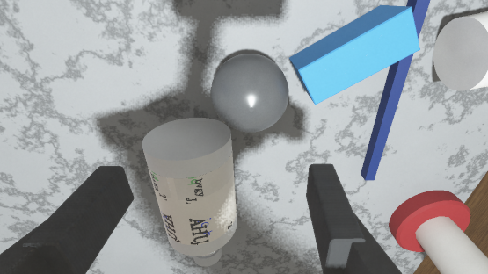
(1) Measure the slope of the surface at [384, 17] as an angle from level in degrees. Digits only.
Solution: 89
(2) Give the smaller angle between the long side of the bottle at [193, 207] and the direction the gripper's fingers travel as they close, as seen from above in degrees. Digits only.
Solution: 89
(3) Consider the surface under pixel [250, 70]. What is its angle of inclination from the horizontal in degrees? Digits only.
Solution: 51
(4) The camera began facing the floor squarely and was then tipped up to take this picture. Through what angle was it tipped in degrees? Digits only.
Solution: 30
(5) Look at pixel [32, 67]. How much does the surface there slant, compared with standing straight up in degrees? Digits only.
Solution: 90
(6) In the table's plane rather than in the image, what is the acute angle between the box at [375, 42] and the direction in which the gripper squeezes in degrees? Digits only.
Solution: 29
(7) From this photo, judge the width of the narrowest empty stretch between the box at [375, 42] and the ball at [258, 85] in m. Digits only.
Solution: 0.009
